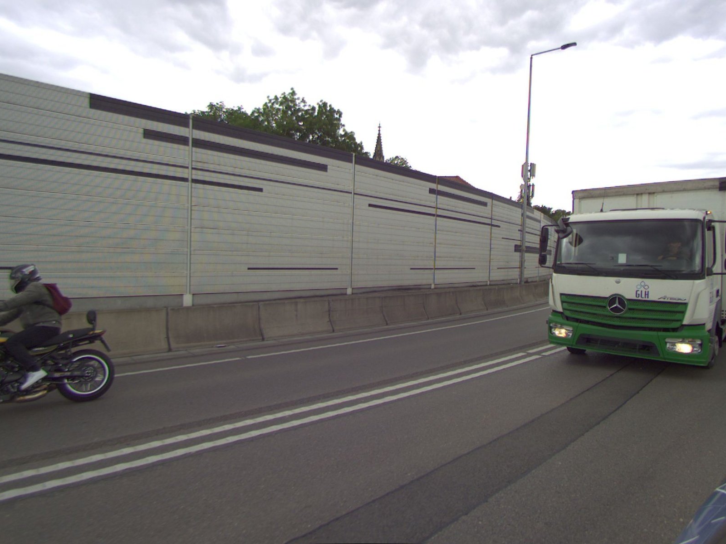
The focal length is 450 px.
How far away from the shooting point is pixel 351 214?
13.8 metres

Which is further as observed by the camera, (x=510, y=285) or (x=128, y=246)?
(x=510, y=285)

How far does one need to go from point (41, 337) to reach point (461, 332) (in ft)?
28.6

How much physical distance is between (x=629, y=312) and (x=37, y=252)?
10553 mm

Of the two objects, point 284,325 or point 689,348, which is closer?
point 689,348

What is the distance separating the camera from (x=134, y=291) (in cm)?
985

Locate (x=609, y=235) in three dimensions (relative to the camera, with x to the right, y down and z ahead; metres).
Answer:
(4.61, -0.66, 8.38)

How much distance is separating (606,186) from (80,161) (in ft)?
34.1

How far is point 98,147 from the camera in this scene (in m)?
9.26

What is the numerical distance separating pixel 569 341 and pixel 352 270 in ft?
24.8

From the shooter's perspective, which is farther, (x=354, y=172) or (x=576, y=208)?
(x=354, y=172)

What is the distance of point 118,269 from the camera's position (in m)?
9.62

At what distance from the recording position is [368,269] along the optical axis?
1445cm

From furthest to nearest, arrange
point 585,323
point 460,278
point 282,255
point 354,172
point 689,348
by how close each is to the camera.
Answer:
point 460,278 → point 354,172 → point 282,255 → point 585,323 → point 689,348

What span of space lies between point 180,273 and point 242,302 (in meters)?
1.68

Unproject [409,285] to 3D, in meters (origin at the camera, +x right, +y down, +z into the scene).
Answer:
(1.68, 0.46, 16.13)

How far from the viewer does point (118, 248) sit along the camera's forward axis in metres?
9.60

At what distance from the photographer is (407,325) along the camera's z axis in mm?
12813

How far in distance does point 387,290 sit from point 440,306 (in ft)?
6.07

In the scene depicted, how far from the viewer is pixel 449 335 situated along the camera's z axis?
10.9 m

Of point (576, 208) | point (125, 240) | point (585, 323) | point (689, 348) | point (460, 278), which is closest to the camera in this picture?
point (689, 348)

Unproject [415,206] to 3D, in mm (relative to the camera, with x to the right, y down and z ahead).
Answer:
(1894, -2250, 16091)

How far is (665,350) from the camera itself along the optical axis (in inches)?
257
